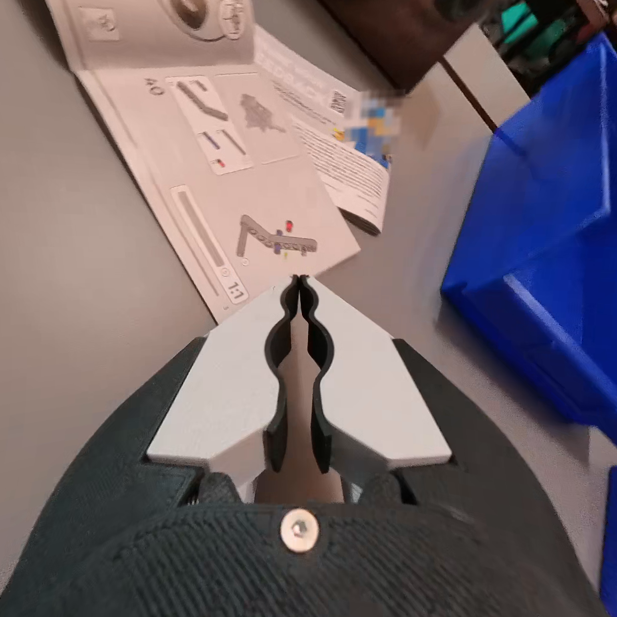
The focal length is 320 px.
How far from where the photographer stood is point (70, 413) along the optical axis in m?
0.113

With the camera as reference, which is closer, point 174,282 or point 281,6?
point 174,282

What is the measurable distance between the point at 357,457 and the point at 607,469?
1.428 feet

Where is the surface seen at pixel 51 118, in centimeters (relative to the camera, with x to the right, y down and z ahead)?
(-11.0, -8.1, 13.4)

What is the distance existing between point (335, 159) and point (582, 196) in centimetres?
13.8

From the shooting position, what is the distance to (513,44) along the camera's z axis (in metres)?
1.417

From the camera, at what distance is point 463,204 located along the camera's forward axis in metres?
0.296

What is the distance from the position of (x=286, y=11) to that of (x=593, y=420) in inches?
14.99

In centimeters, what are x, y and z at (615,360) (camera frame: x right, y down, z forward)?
(27.5, 4.7, 29.8)

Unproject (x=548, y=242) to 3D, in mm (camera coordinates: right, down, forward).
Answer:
(125, -34, 172)

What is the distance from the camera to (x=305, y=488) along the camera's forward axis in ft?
0.491

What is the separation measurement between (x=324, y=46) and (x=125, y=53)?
162 mm

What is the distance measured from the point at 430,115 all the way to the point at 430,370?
309mm

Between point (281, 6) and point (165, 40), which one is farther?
point (281, 6)

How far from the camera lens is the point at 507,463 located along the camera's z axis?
64 millimetres

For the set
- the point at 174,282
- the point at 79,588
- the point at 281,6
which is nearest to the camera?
the point at 79,588

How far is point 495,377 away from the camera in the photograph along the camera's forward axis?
249 mm

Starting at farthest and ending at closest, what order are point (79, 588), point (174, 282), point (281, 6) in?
point (281, 6), point (174, 282), point (79, 588)

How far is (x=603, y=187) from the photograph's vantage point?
0.535 ft

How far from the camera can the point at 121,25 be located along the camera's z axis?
14.6 centimetres

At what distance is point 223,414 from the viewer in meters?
0.072

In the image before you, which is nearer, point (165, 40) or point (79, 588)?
point (79, 588)

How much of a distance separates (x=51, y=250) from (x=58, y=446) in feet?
0.238
